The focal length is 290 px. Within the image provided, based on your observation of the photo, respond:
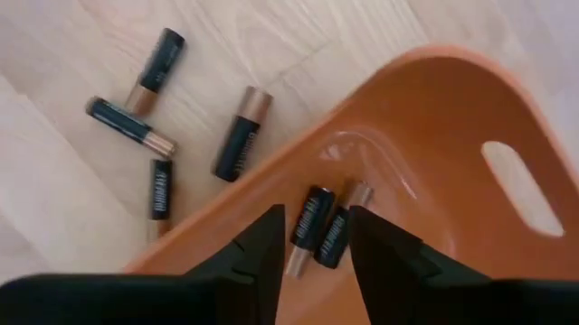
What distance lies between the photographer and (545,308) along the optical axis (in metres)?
0.04

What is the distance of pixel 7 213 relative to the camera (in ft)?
0.49

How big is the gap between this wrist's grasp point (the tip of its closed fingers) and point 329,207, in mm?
48

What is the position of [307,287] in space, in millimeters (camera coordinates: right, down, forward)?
(9, 70, 165)

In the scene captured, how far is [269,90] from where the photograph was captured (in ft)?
0.52

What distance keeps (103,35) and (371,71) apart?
142mm

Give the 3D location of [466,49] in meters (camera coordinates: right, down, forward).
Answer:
(0.102, -0.067, 0.169)

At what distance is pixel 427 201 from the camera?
17.0 centimetres

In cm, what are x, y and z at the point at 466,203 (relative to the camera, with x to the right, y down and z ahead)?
(9.7, 2.2, 16.2)

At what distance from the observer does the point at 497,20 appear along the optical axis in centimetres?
17.0

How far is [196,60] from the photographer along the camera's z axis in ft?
0.50

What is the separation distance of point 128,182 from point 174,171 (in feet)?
0.08

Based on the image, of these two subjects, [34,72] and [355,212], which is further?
[34,72]

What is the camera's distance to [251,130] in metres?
0.15

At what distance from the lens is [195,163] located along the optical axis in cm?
15.7

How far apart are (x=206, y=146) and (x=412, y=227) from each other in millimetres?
126

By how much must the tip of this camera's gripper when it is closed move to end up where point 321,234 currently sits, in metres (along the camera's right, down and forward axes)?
(0.006, 0.019, 0.050)

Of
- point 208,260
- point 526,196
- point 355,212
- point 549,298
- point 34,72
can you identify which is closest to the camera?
point 549,298

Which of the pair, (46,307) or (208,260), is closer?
(46,307)

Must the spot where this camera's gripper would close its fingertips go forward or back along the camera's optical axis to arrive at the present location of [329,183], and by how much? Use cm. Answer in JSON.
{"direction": "forward", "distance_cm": 5.2}

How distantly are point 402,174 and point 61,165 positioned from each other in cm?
18.2

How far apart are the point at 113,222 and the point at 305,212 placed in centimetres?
10.2

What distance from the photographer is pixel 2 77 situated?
0.470ft

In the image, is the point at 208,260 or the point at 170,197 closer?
the point at 208,260

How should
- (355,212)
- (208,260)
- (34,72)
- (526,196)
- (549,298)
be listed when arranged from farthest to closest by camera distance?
(526,196) > (34,72) > (355,212) > (208,260) > (549,298)

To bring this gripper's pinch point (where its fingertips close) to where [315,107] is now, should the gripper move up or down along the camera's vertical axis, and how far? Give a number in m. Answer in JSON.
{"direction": "up", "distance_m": 0.050}

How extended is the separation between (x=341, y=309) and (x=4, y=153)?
0.20 meters
